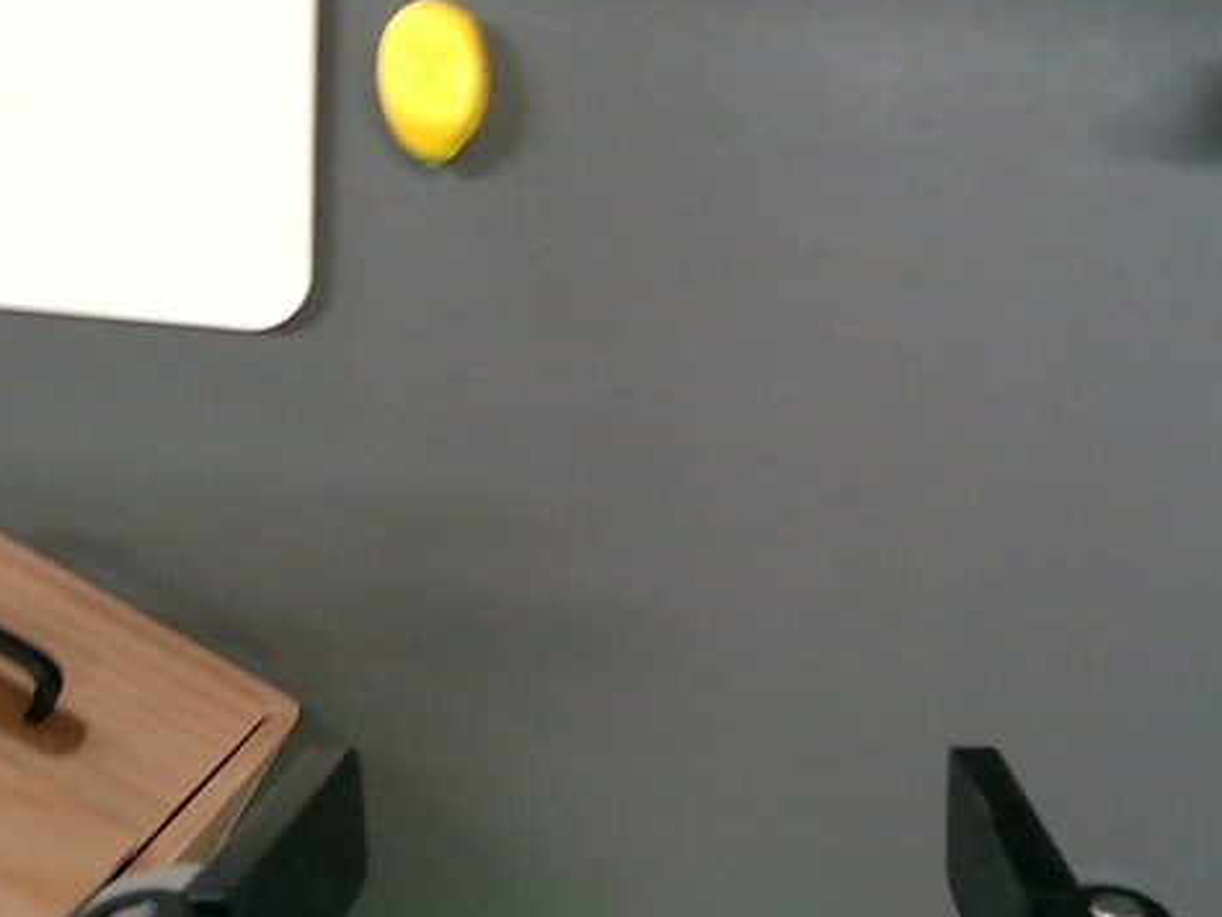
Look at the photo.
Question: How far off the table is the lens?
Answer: The camera is at 60 centimetres.

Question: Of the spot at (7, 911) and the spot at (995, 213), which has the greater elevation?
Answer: The spot at (7, 911) is higher.

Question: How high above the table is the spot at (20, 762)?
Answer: Its height is 16 centimetres.

